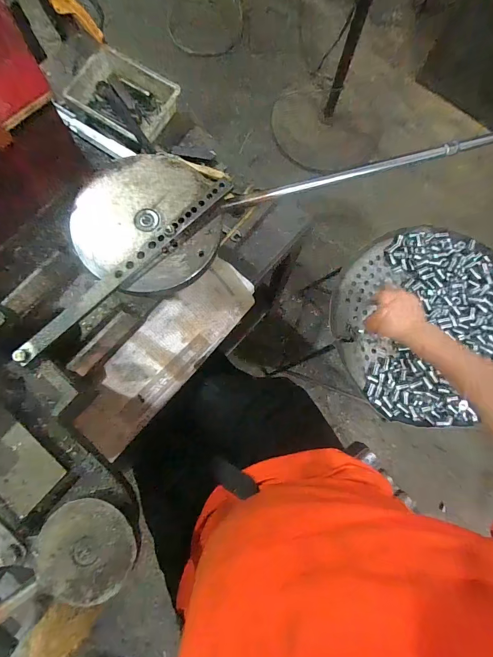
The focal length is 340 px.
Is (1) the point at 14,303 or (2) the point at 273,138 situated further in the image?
(2) the point at 273,138

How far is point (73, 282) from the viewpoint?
46.0 cm

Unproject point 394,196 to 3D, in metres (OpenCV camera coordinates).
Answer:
(0.644, -0.574, 1.463)

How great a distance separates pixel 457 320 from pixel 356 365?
219 millimetres

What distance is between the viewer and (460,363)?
16.37 inches

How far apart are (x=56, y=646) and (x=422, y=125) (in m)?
2.50

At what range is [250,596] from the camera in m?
0.24

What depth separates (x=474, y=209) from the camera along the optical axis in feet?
5.17

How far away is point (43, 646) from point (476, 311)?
1.57 m

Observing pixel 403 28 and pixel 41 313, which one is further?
pixel 403 28

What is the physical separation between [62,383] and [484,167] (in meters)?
1.88

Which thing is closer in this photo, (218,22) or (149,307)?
(149,307)

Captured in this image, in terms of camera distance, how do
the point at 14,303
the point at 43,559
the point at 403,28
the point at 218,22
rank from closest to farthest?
1. the point at 43,559
2. the point at 14,303
3. the point at 218,22
4. the point at 403,28

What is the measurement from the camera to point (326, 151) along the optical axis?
147.7 centimetres

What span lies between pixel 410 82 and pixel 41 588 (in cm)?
212.0

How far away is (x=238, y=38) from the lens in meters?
1.46

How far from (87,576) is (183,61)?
2.03m

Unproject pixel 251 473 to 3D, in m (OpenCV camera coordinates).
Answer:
(0.007, 0.204, 0.471)

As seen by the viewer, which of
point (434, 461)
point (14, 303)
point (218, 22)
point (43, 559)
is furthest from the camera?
point (218, 22)

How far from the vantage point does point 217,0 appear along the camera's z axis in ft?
4.63

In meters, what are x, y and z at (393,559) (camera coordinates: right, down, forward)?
(0.096, 0.151, 0.220)

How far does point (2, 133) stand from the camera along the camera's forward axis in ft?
1.38

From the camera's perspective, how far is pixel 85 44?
2.247ft
